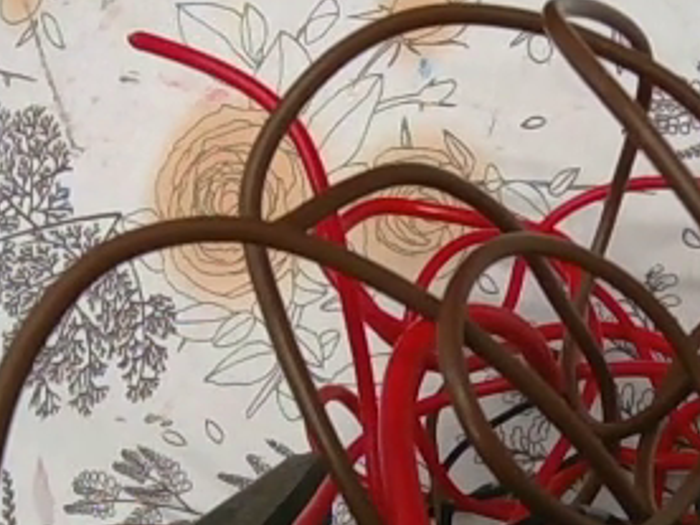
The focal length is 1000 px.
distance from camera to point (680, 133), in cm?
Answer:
16 cm.
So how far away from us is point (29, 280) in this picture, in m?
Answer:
I'd say 0.24 m.
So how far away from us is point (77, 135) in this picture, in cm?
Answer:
About 23 cm from the camera.
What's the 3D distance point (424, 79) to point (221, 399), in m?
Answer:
Around 0.07 m, point to point.
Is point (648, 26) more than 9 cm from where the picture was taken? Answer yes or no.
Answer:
Yes
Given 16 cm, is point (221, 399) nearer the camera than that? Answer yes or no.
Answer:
No
